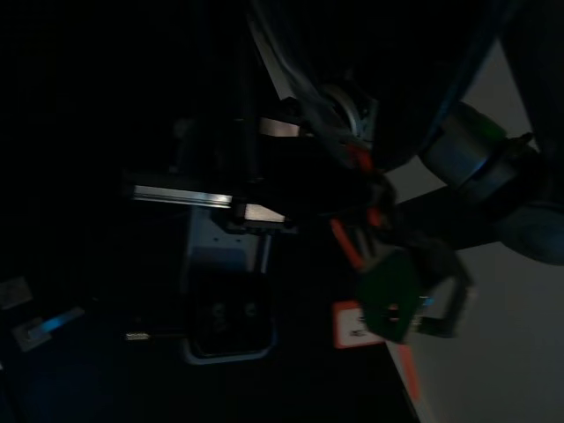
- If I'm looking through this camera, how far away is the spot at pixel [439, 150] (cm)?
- 31.9 centimetres
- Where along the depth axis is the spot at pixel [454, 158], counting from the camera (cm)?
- 31.6 centimetres
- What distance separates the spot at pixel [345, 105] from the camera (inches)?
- 11.8 inches
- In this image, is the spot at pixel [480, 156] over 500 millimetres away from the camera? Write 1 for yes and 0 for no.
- 0
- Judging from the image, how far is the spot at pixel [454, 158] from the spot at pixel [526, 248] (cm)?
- 10.5 centimetres
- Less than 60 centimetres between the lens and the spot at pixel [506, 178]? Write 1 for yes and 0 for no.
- 1
